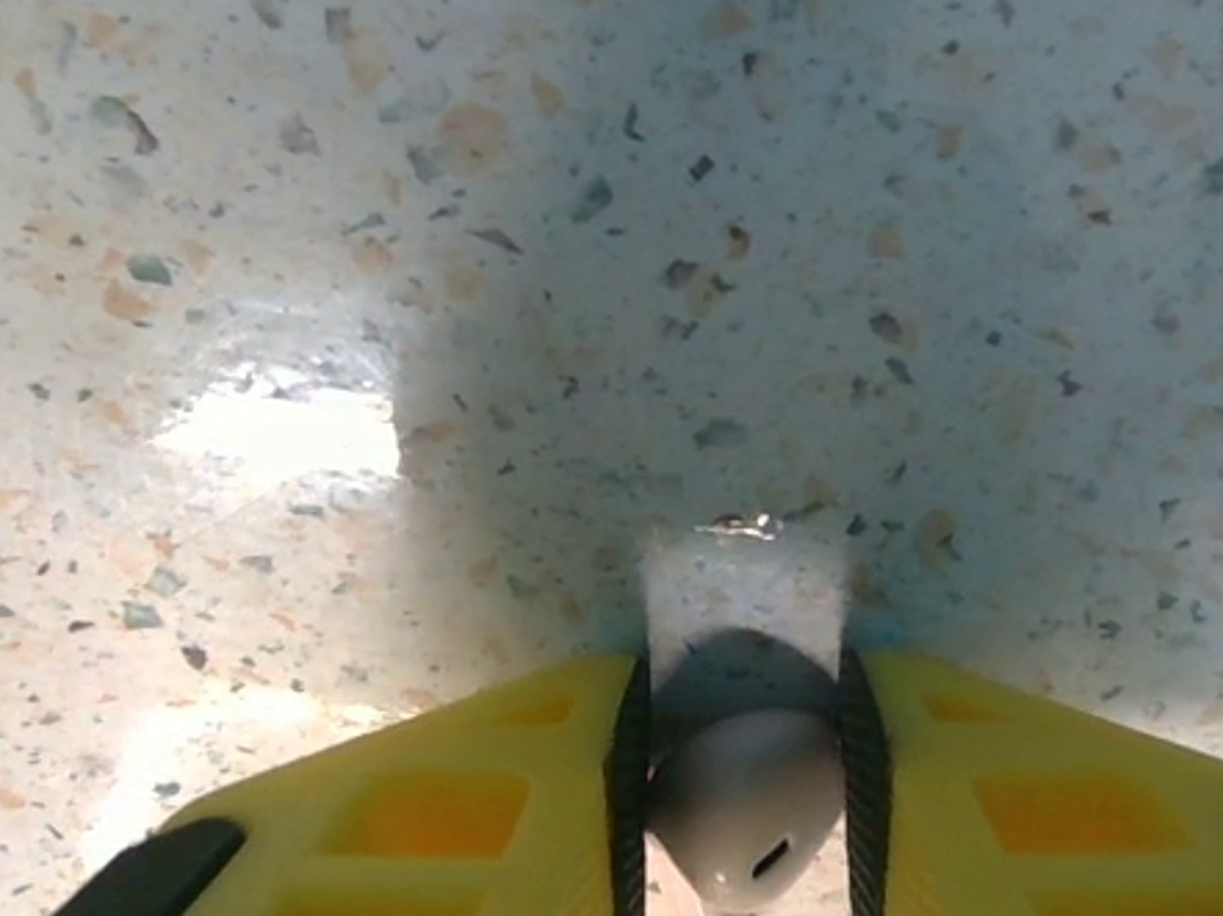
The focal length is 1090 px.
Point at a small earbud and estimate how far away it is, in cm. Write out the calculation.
Pixel: (745, 801)
Opposite edges: (678, 871), (827, 722)
Size in pixels = sqrt((827 - 678)^2 + (871 - 722)^2) = 211 px
Physical size: about 1.8 cm
Depth = focal length * physical size / size in pixels = 1090 * 1.8 / 211 = 9.3 cm
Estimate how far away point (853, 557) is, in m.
0.09
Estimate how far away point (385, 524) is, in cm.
8.5
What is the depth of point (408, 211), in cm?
7.5
